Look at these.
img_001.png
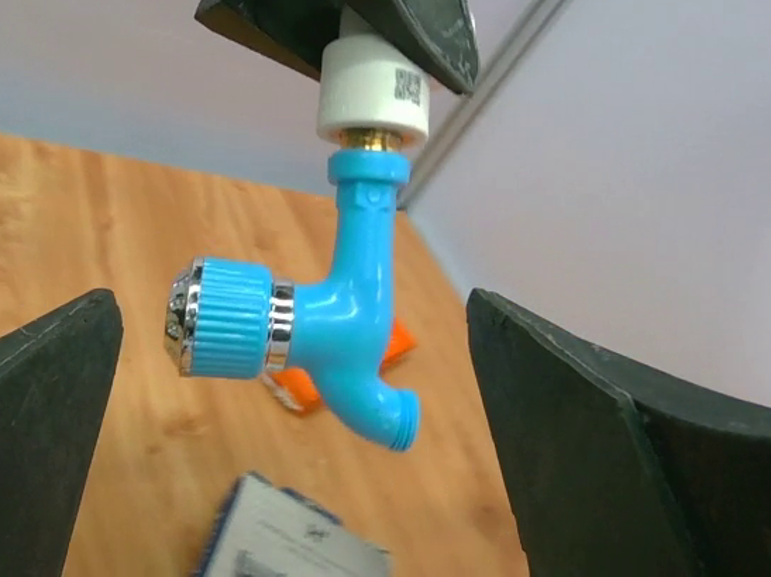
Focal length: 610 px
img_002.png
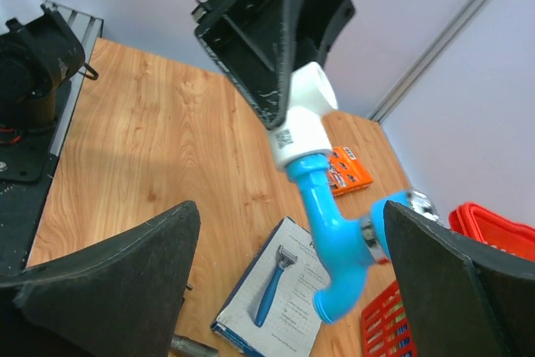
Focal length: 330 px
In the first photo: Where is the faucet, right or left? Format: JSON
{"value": "left"}
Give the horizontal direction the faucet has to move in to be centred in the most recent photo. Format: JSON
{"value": "left"}
